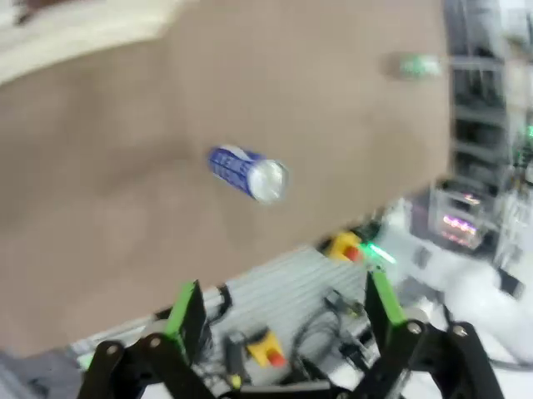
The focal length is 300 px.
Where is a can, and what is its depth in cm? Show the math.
Location: (260, 176)
Edge pixels: (240, 189), (254, 153)
Apparent span = √((254 − 240)² + (189 − 153)²) = 39 px
Real span ≈ 4.7 cm
Depth = focal length × real span ÷ apparent span = 300 × 4.7 ÷ 39 = 36.2 cm
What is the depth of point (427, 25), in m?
0.627
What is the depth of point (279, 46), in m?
0.439
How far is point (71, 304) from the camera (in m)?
0.377
